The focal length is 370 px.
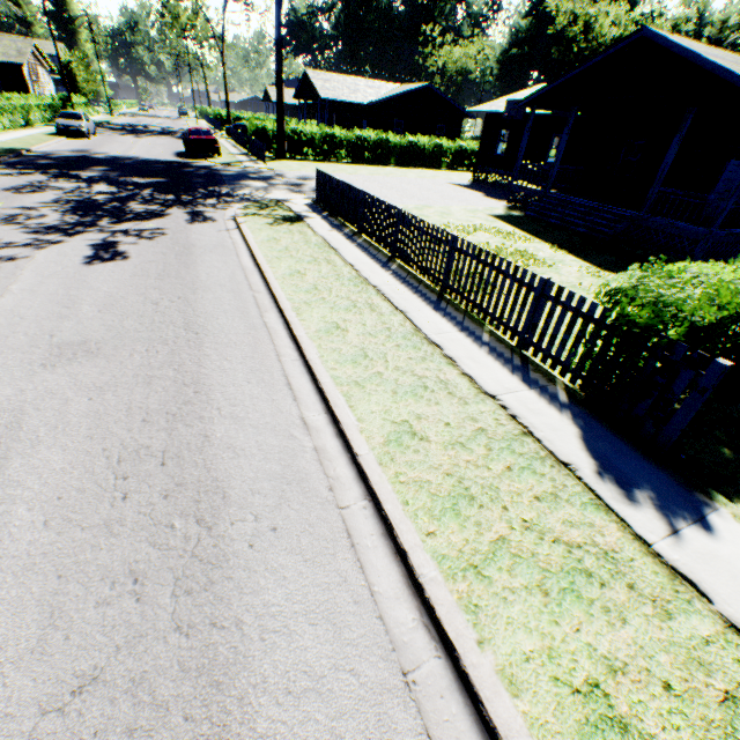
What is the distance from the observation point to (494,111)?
82.4 ft

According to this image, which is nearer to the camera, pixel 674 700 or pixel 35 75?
pixel 674 700

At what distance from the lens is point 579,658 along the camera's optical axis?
2.54m

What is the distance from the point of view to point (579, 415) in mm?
4844

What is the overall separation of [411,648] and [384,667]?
23 centimetres

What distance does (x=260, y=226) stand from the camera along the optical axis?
11250 millimetres

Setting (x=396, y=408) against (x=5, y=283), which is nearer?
(x=396, y=408)

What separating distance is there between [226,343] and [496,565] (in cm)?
465

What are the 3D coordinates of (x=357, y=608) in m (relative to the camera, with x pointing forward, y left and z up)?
(2.77, 0.09, -1.79)

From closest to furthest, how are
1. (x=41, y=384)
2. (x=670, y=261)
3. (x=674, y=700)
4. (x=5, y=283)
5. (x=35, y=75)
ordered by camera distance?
(x=674, y=700) < (x=41, y=384) < (x=5, y=283) < (x=670, y=261) < (x=35, y=75)

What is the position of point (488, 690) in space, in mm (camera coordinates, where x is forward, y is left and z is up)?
(2342, -750, -2031)

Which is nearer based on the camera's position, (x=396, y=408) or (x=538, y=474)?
(x=538, y=474)

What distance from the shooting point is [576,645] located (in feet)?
8.54

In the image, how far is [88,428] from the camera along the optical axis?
3.98 meters

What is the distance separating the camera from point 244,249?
963 centimetres

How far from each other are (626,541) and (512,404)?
197cm

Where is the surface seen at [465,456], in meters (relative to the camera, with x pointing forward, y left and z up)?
(4.03, -1.04, -0.94)

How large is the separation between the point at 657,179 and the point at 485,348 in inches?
530

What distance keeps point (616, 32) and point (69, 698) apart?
78.5 m

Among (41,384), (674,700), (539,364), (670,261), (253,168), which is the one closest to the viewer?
(674,700)

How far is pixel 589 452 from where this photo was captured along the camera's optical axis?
4273 mm

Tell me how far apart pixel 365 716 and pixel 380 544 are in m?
1.13

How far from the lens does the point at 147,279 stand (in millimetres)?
7406
